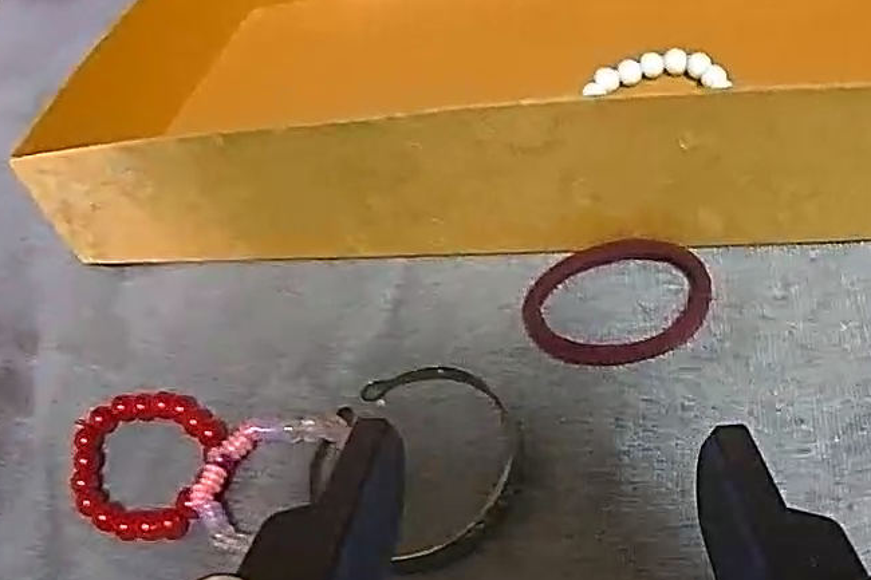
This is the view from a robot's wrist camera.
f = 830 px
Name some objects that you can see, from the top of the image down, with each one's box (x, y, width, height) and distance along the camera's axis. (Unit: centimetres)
- white beaded bracelet: [582, 47, 151, 51], 30.1 cm
- silver metal bangle: [310, 366, 217, 209], 20.2 cm
- red beaded bracelet: [70, 391, 159, 150], 21.9 cm

